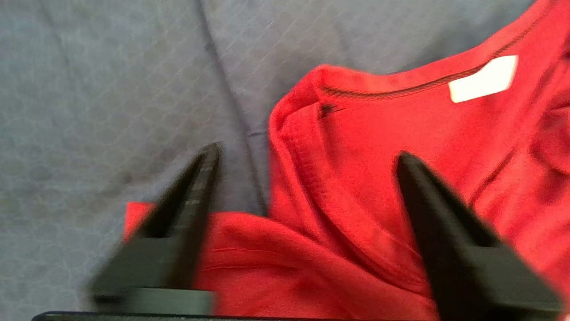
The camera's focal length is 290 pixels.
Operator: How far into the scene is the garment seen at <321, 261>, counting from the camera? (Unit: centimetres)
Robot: 11.1 cm
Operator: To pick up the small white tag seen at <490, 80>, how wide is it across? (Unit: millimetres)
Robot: 13 mm
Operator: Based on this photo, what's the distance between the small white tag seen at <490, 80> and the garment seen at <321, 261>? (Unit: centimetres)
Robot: 12.1 cm
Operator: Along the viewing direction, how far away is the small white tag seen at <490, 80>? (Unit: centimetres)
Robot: 14.2 cm
